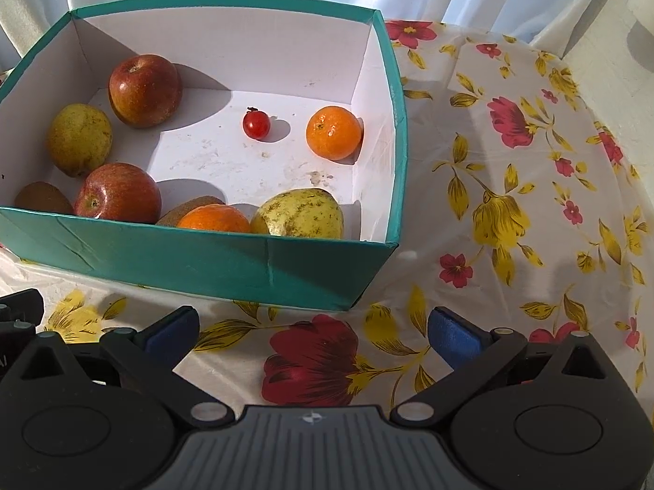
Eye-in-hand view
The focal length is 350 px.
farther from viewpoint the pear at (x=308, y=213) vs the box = box
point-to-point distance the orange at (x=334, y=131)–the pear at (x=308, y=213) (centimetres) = 9.1
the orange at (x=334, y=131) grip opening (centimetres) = 4.4
